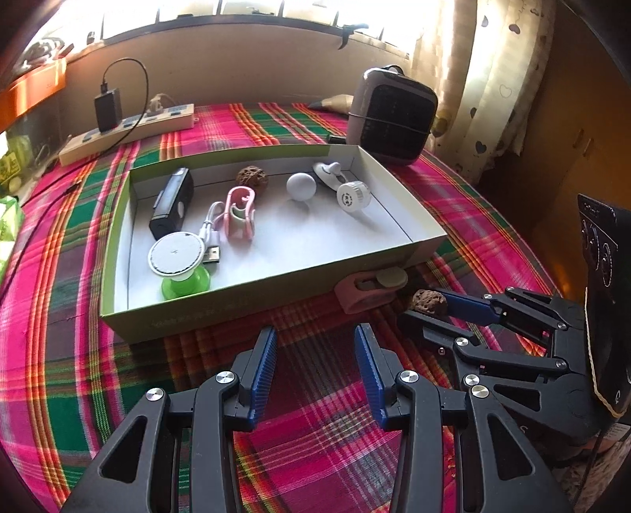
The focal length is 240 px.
In 'the round green-based disc is ___ the camera than the white ball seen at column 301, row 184', which phrase, closer to or farther from, would make the sentence right?
A: farther from
B: closer to
Answer: B
Is this statement true or false: the round green-based disc is not to the right of the white ball?
A: true
B: false
Answer: A
To put the round green-based disc at the image centre by sliding the object itself, should it move right or left?
A: right
B: left
Answer: A
With only the camera's flash lighting them and equally reflective surfaces, which should I tell someone will look brighter, the white ball or the round green-based disc?
A: the round green-based disc
B: the white ball
Answer: A
Suppose the gripper picks items starting from the bottom of the frame and working up. Which of the white ball or the round green-based disc does it pick second?
A: the white ball
B: the round green-based disc
Answer: A
If you index the photo as a matrix with rows counted from the top, does the white ball sit in a later row than the round green-based disc?
A: yes
B: no
Answer: B
